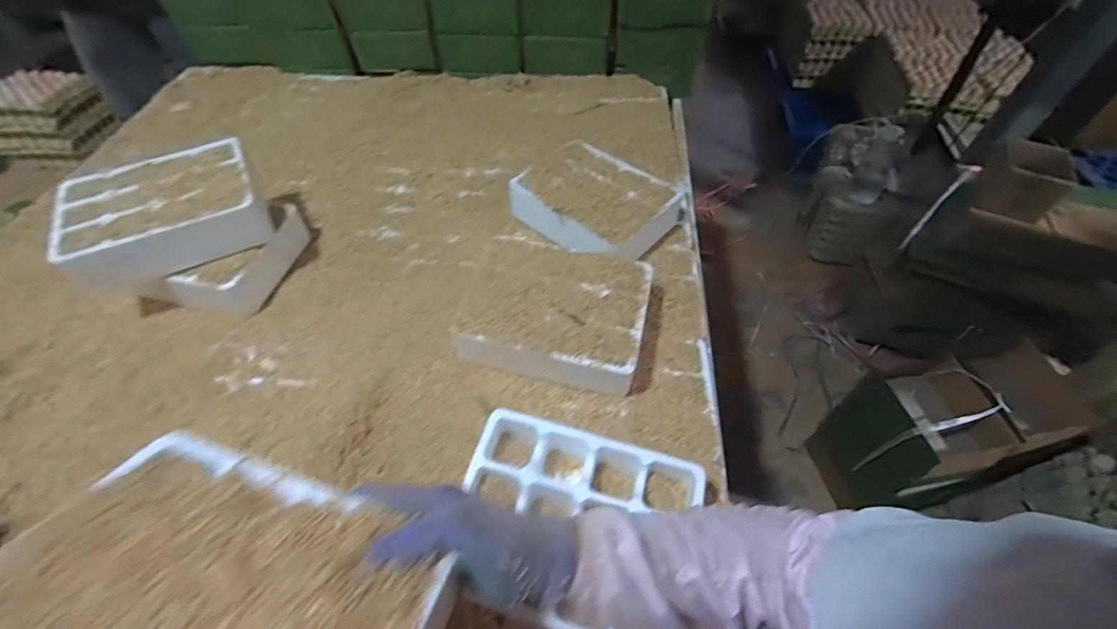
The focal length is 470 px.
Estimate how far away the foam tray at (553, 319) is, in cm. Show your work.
Edge pixels: (462, 300), (645, 335)
True size ≈ 26.0 cm
Size in the image = √((645 − 462)² + (335 − 300)²) = 186 px
Distance = focal length × true size / size in the image = 470 × 26.0 / 186 = 65.7 cm
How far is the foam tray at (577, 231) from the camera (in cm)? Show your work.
Edge pixels: (524, 171), (665, 237)
True size ≈ 27.1 cm
Size in the image = √((665 − 524)² + (237 − 171)²) = 156 px
Distance = focal length × true size / size in the image = 470 × 27.1 / 156 = 81.6 cm
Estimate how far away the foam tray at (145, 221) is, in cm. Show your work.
Edge pixels: (46, 258), (264, 200)
True size ≈ 32.7 cm
Size in the image = √((264 − 46)² + (258 − 200)²) = 226 px
Distance = focal length × true size / size in the image = 470 × 32.7 / 226 = 68.0 cm
